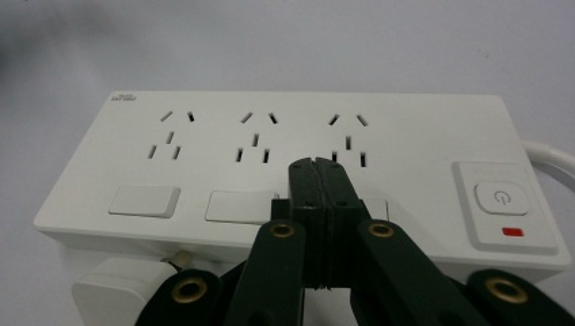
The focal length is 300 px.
Tell me the width of the flat rocker switch in the real world. Measure in millimetres. Reply in plain English.
Probably around 13 mm.
What distance separates the flat rocker switch from the camera? Measure in millimetres. Reply in plain English.
125 mm, roughly.
